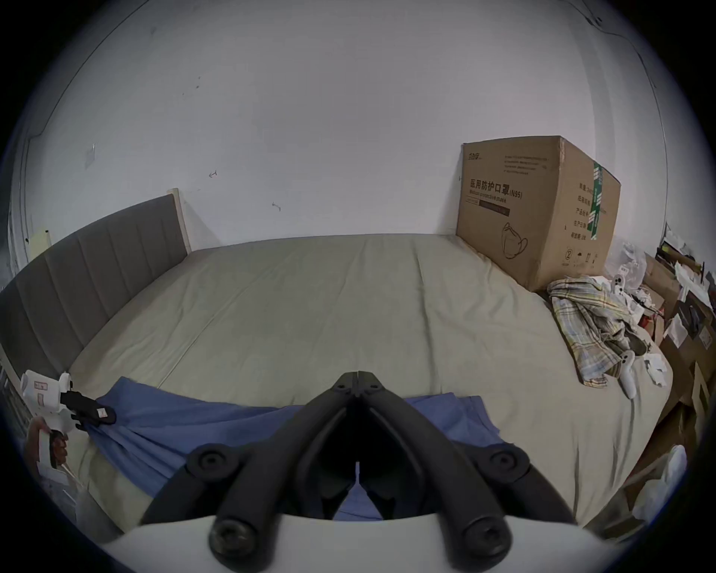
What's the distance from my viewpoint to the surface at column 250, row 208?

92.7cm.

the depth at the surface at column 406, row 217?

100.6cm.

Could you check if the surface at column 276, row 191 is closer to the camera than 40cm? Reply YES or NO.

NO.

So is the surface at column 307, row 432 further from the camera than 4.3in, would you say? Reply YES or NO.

NO.

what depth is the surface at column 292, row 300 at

51.2cm.

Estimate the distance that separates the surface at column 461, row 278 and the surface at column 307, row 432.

64.6cm.

